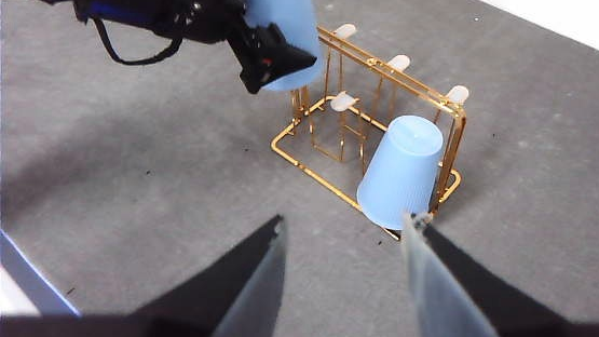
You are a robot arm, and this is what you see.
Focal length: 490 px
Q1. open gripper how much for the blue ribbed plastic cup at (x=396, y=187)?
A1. Best guess: 70 millimeters.

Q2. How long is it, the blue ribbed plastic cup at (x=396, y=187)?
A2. About 124 millimeters.

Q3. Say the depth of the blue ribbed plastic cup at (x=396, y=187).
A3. Maybe 483 millimeters.

